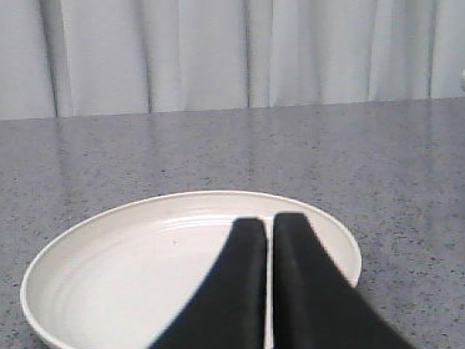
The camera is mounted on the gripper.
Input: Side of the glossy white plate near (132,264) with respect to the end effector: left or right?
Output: left
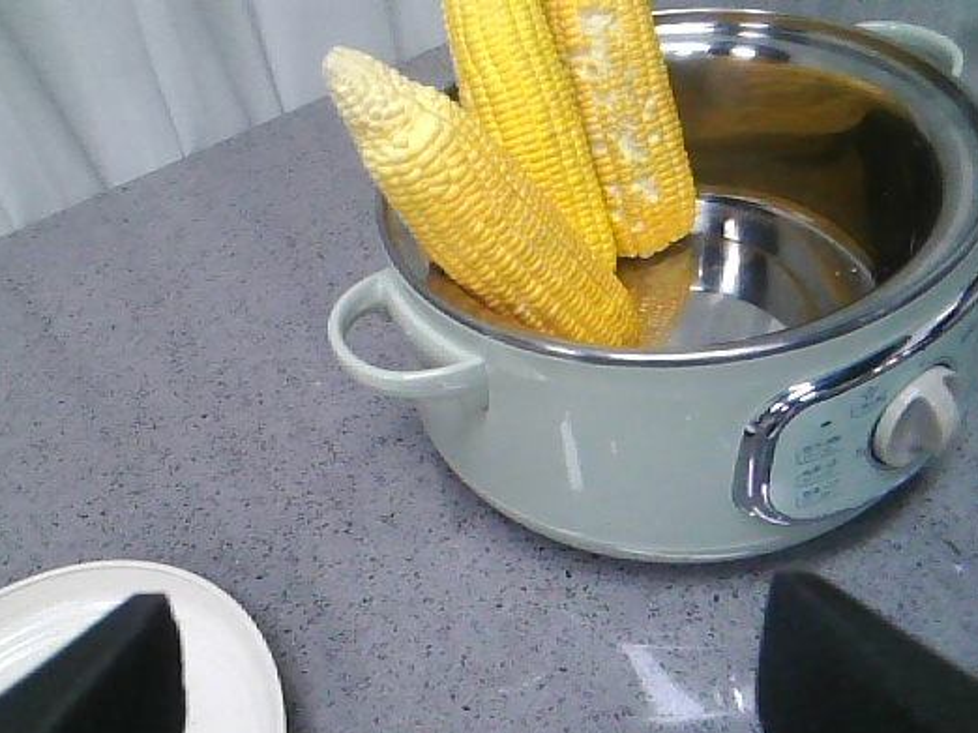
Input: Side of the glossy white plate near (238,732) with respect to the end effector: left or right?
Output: left
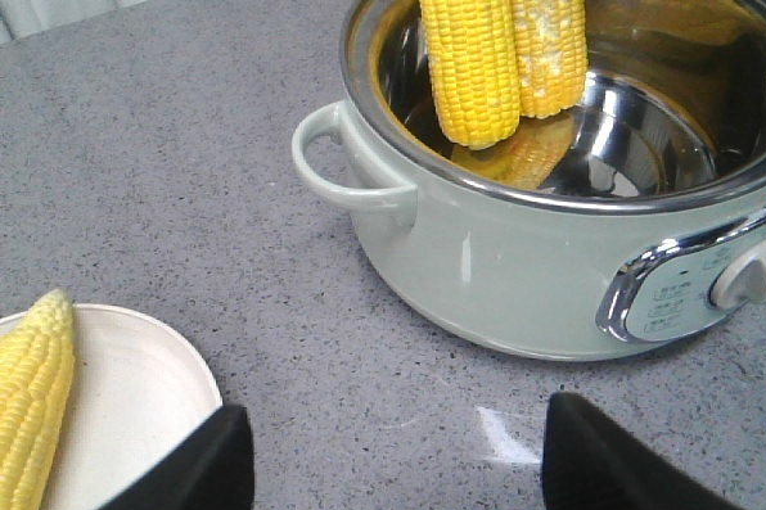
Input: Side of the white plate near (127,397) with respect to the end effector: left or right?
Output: left
